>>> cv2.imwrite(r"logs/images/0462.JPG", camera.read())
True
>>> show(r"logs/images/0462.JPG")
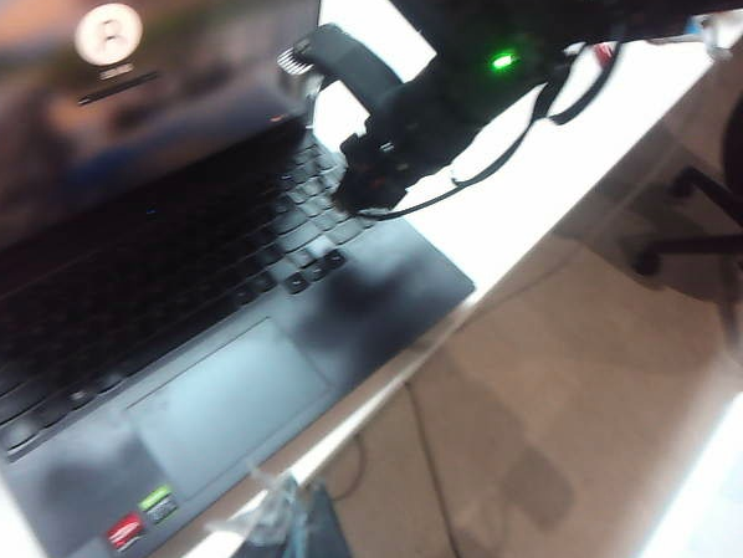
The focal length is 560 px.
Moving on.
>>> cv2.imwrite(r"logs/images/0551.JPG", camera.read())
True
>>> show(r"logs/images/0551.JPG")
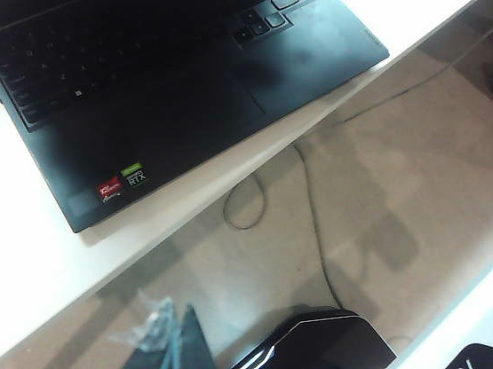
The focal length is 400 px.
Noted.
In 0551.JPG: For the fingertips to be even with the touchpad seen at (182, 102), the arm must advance 11.3 inches.
